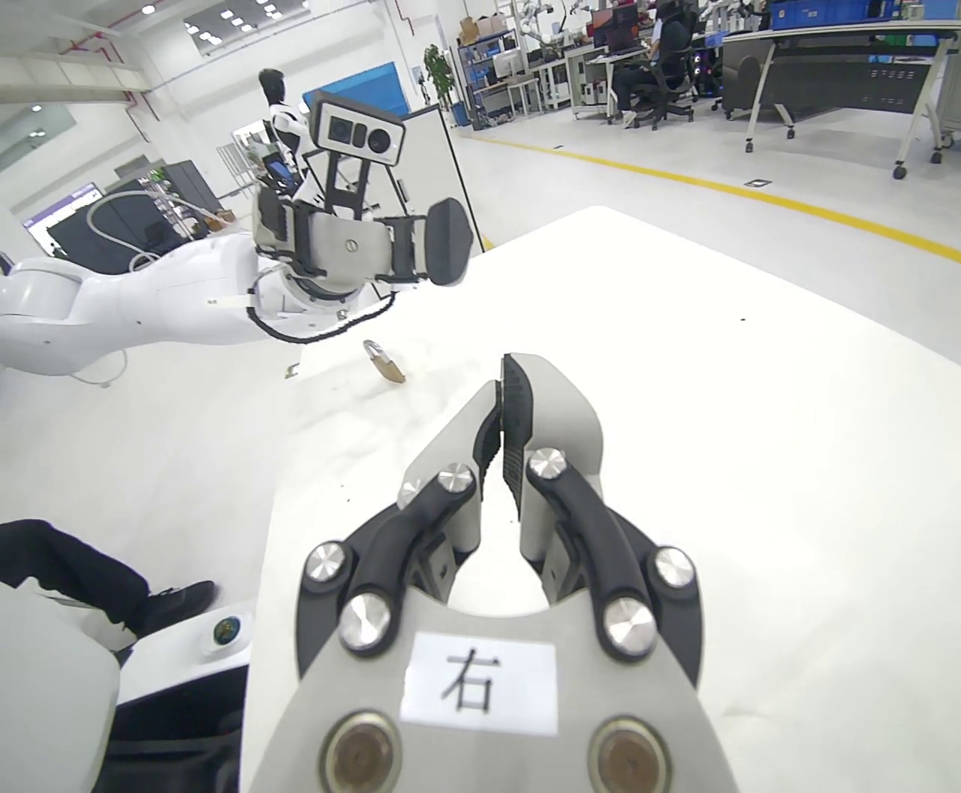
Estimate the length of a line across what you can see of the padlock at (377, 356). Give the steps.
True size ≈ 6.9 cm
Endpoints: (365, 341), (400, 383)
Apparent size = √((400 - 365)² + (383 - 341)²) = 55 px
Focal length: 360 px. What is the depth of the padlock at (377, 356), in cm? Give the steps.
Depth = focal length · true size / apparent size = 360 · 6.9 / 55 = 45.2 cm
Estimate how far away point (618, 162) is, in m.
3.367
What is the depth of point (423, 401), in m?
0.411
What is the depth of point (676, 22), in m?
3.535
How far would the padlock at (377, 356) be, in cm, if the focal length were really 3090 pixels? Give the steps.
Depth = focal length · true size / apparent size = 3090 · 6.9 / 55 = 387.7 cm
